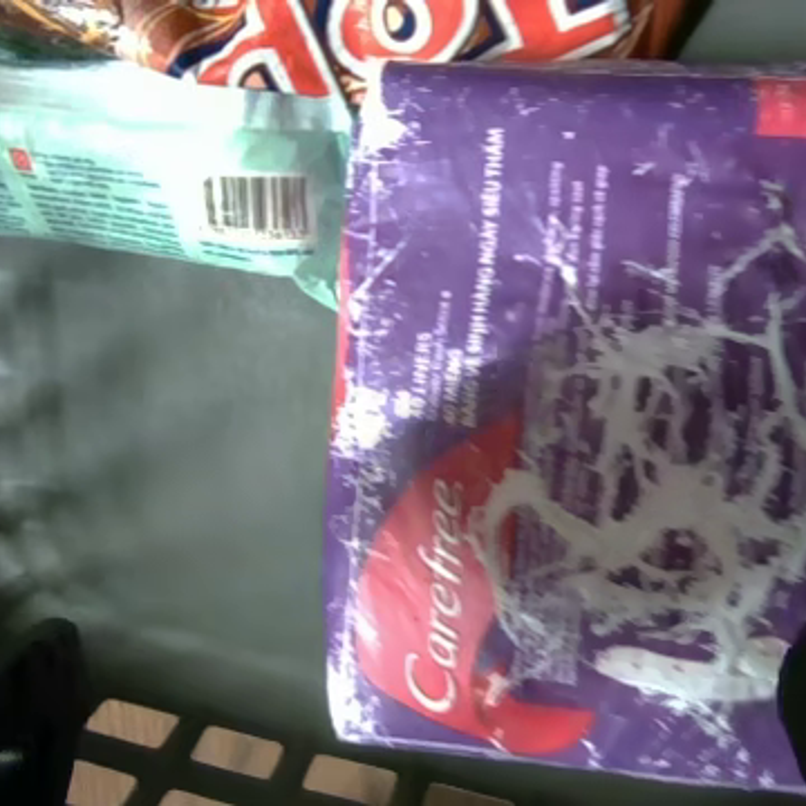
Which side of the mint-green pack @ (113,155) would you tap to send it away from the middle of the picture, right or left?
right
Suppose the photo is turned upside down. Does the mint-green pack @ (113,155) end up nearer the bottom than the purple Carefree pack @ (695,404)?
yes
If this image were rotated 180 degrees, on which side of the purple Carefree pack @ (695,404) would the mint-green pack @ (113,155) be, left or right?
right
